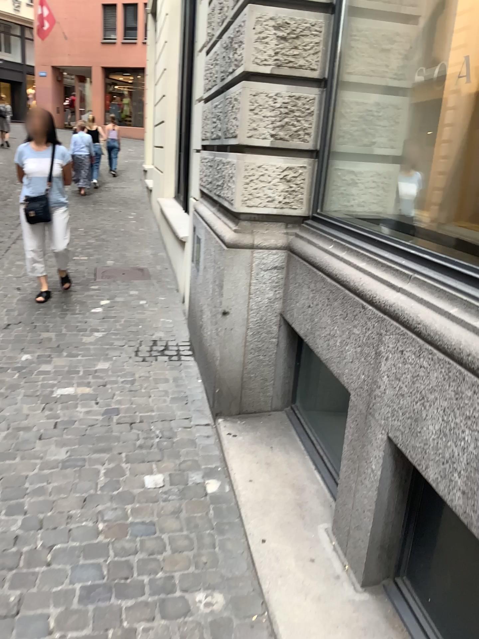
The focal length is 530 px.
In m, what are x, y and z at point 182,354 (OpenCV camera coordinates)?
(-0.42, 0.31, 3.97)

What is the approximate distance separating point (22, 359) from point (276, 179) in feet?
7.16

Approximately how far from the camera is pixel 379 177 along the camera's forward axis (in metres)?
2.78

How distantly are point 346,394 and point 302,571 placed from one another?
0.81 m

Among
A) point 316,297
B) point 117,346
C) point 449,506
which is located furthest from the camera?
point 117,346

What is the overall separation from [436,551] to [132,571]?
39.6 inches

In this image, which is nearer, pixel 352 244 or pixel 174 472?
pixel 352 244

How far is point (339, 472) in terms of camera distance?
187 cm

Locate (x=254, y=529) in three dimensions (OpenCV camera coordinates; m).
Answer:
(0.06, 0.84, 2.06)

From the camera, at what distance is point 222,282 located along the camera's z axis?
9.34ft

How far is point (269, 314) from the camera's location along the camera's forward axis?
9.18ft

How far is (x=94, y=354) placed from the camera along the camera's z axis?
381 cm

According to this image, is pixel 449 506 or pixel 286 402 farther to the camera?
pixel 286 402

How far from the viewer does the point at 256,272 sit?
8.89ft

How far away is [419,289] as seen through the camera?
5.07ft

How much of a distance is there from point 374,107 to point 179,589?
7.62 ft

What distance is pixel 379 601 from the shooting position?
1731 millimetres

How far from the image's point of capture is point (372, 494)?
1.73 metres

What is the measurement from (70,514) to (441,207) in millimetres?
3245

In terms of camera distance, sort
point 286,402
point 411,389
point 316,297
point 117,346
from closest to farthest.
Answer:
point 411,389 < point 316,297 < point 286,402 < point 117,346

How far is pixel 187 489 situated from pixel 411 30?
2.42 meters

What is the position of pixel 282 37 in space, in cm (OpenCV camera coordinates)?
(20, -125, 242)

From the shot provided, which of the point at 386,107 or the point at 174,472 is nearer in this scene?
the point at 174,472
